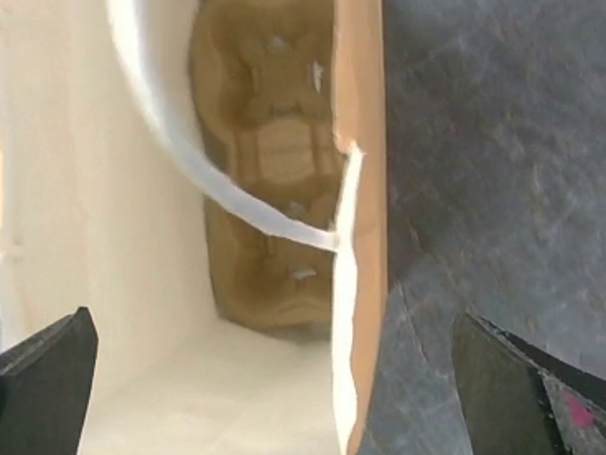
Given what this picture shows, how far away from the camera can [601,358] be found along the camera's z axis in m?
0.426

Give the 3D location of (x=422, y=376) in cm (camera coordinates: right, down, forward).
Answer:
(8.3, 10.3, 44.7)

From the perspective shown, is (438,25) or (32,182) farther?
(438,25)

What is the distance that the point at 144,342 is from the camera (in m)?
0.298

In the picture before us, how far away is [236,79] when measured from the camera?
418 millimetres

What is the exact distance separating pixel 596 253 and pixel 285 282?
20.2 cm

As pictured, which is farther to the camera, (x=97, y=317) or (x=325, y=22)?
(x=325, y=22)

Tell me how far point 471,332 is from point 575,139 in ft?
1.056

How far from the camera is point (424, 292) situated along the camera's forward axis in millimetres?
443

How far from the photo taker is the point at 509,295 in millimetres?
433

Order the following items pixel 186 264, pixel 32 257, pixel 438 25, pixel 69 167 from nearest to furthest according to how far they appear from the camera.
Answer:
1. pixel 32 257
2. pixel 69 167
3. pixel 186 264
4. pixel 438 25

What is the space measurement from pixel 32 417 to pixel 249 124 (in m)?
0.335

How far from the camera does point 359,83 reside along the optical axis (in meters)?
0.196

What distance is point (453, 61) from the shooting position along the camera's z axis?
16.85 inches

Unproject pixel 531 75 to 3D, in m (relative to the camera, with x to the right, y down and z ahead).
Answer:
(0.146, -0.098, 0.420)

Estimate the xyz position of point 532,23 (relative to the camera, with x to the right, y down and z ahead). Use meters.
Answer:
(0.147, -0.130, 0.418)

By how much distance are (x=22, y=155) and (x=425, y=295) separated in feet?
0.978

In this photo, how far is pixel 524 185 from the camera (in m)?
0.426

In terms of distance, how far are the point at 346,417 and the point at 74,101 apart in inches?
6.26

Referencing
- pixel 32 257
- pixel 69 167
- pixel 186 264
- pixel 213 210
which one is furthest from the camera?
pixel 213 210

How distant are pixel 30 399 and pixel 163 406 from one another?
5.87 inches

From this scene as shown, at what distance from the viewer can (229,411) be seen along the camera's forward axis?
24.0cm

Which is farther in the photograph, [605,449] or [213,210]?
[213,210]
